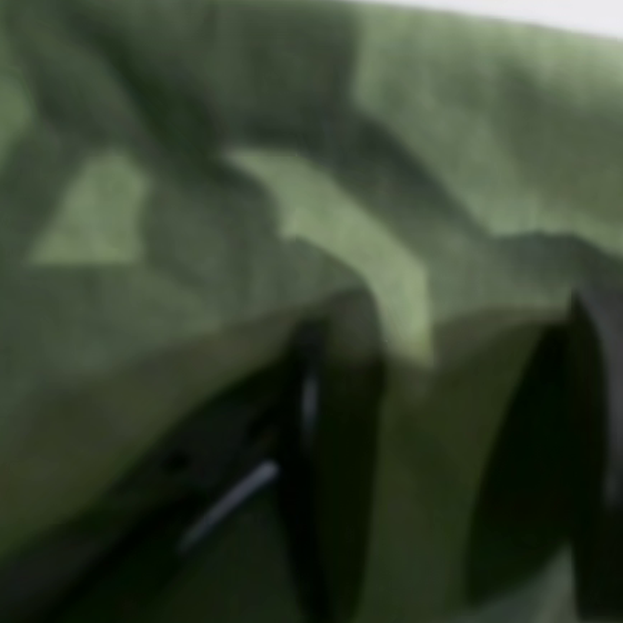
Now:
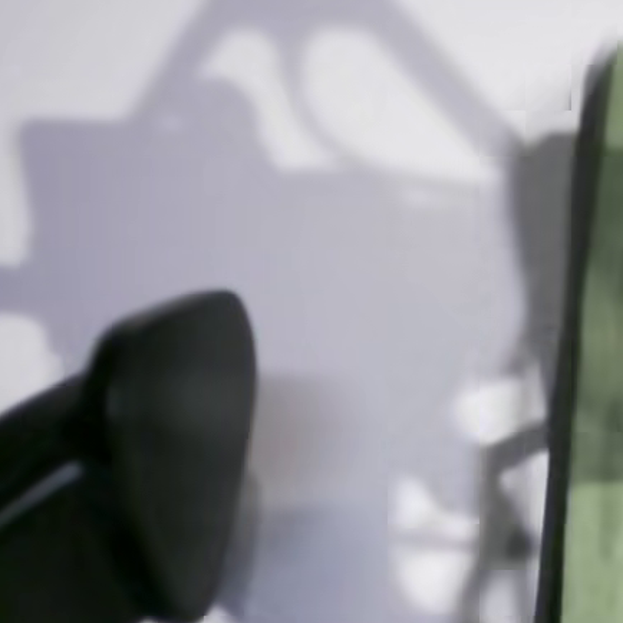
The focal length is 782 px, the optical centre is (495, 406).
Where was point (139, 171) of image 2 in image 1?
out of view
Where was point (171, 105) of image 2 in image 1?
out of view
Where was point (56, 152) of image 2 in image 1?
out of view
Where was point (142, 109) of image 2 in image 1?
out of view
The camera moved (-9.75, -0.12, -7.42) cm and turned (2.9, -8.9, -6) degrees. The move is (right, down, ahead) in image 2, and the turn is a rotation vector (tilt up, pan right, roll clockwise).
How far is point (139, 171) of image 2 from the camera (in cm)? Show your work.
In image 1: out of view, so can't triangulate
Depth by eye ≈ 20.5 cm
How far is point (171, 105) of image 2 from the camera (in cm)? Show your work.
In image 1: out of view, so can't triangulate
Depth by eye ≈ 20.2 cm
